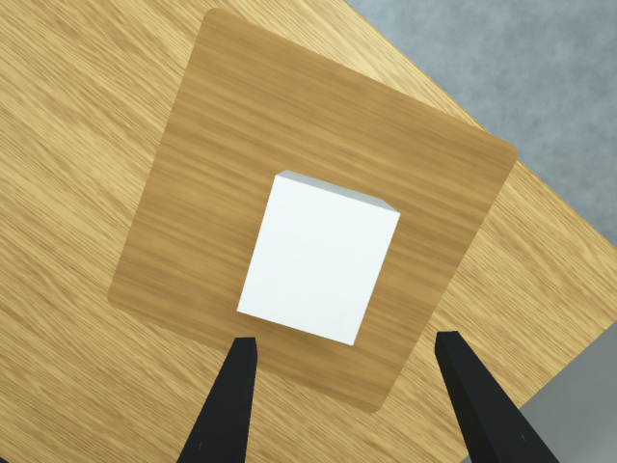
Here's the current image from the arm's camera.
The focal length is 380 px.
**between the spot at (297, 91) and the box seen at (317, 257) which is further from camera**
the spot at (297, 91)

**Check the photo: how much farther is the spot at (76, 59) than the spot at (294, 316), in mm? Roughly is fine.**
53 mm

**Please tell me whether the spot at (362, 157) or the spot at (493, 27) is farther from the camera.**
the spot at (493, 27)

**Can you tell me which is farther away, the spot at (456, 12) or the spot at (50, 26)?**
the spot at (456, 12)

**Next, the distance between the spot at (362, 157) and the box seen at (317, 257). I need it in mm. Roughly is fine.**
116 mm

